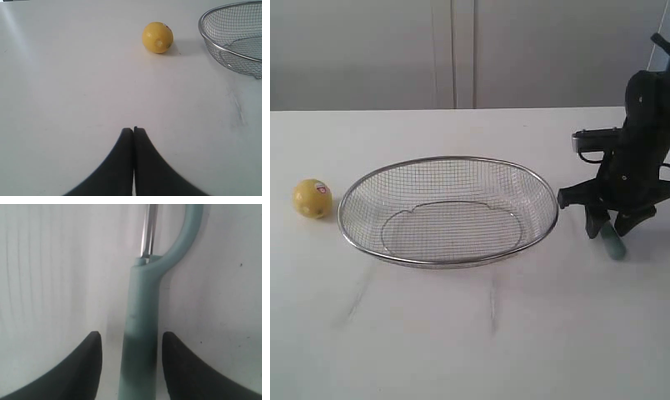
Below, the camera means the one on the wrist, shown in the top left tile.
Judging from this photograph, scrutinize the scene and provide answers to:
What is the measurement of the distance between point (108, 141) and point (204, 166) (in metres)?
0.12

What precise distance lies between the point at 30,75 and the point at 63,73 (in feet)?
0.19

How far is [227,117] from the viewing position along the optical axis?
11.40 inches

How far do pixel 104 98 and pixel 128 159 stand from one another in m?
0.25

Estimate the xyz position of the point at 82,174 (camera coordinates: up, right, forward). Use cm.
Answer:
(-9.9, -5.5, 23.4)

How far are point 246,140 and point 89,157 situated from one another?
19.9 cm

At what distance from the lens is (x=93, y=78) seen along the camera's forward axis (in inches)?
14.27

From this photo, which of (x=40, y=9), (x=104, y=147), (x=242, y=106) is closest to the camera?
(x=104, y=147)

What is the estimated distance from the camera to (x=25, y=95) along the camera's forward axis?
33.6 centimetres

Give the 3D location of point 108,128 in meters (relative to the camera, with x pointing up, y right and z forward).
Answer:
(-0.055, -0.030, 0.281)

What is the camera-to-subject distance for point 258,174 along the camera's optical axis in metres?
0.23

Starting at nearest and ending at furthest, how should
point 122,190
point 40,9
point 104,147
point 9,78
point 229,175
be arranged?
point 122,190, point 229,175, point 104,147, point 9,78, point 40,9

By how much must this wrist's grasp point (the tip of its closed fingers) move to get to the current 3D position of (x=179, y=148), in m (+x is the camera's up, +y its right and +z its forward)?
(-0.043, 0.061, 0.135)

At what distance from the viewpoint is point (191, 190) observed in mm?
62

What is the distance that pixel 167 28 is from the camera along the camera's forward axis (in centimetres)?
37.3

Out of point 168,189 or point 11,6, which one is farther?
point 11,6

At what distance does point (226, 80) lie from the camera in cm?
34.6

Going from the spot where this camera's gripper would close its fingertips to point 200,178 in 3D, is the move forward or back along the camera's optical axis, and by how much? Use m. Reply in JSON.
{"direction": "forward", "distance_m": 0.107}

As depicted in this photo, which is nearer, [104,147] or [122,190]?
[122,190]

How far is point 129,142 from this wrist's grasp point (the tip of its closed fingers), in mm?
24

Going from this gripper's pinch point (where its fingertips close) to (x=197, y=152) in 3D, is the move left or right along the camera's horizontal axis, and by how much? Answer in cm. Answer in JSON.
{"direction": "right", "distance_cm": 8.2}

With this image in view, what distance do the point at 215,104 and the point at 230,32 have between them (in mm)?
203

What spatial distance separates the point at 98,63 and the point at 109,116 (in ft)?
0.45

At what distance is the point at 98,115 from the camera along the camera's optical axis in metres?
0.30

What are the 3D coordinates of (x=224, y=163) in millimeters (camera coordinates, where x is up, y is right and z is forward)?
(-88, 110, 238)

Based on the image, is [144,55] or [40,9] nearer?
[144,55]

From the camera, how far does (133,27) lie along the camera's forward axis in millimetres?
494
